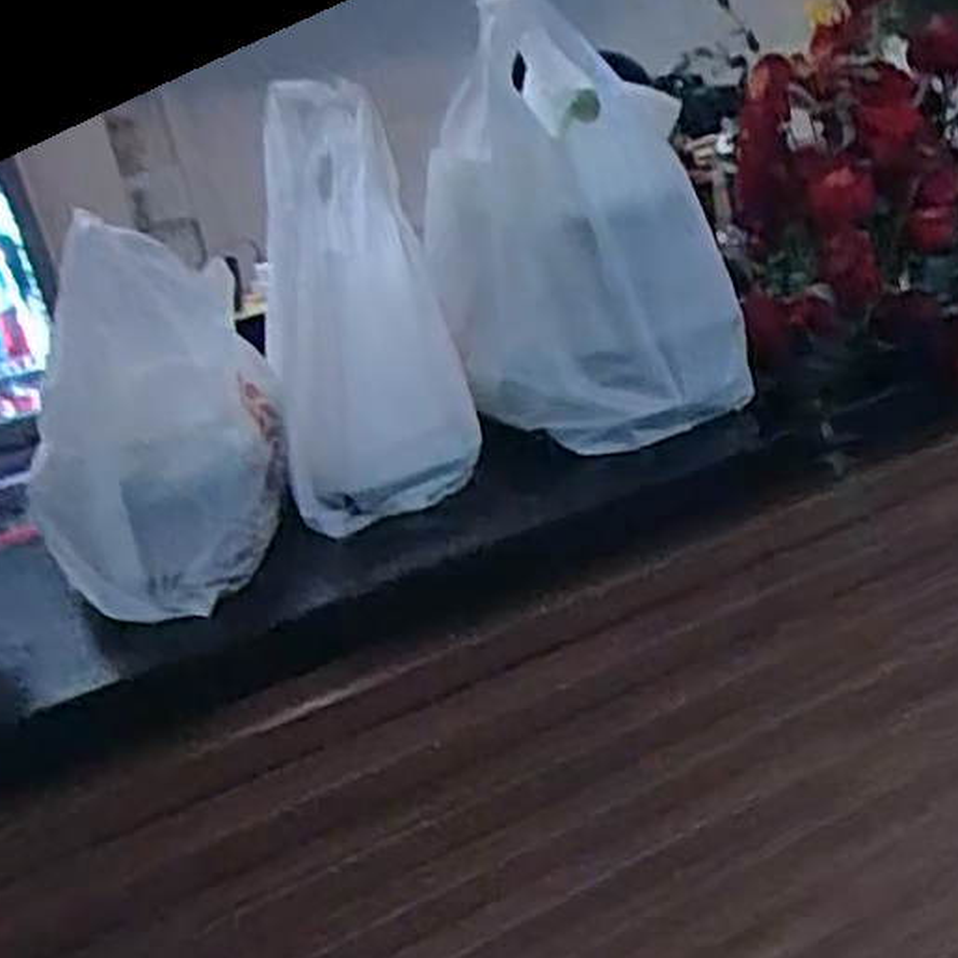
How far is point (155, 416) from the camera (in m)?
0.757
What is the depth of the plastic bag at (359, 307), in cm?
91.9
